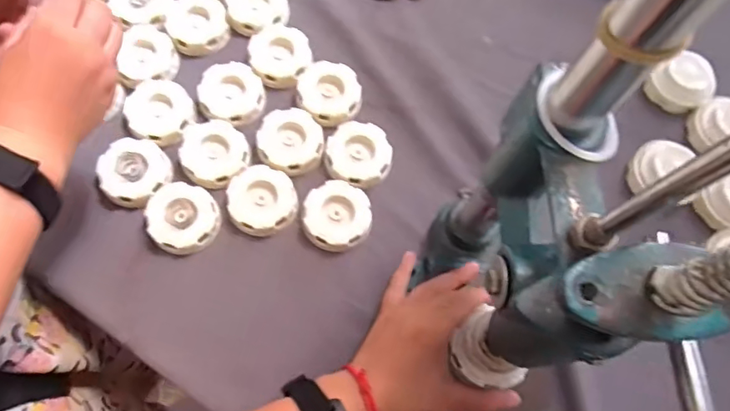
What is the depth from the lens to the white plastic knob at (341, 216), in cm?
48.4
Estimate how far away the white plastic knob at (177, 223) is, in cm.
47.7
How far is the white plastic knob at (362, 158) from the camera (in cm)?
50.8
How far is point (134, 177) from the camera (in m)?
0.48
